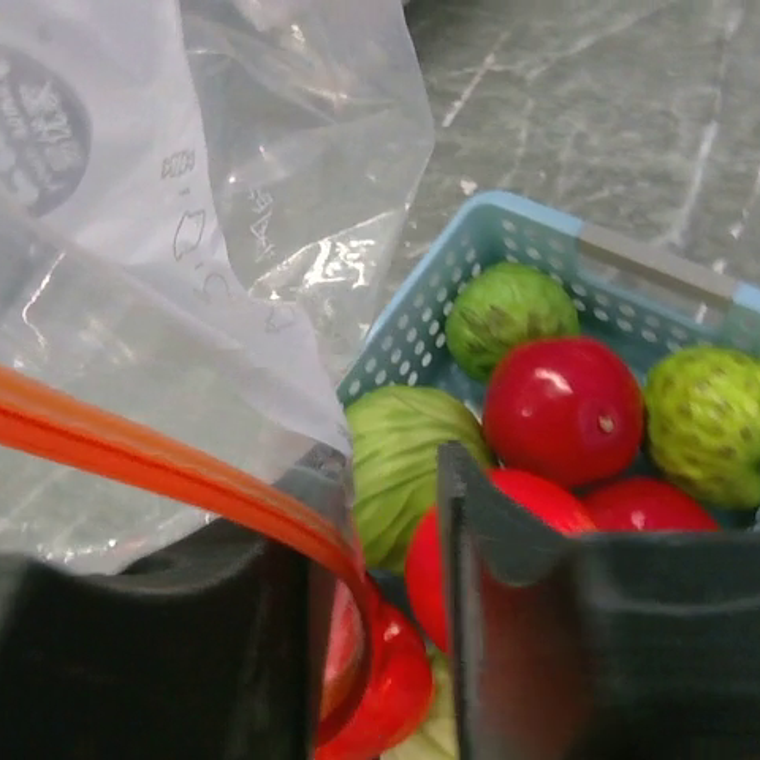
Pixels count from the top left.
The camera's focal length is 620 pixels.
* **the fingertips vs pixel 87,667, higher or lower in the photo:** higher
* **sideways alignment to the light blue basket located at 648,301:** right: 12.2 centimeters
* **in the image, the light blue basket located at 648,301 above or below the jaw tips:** above
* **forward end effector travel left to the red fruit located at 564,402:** 8.3 centimeters
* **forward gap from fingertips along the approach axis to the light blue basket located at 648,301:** 15.1 centimeters
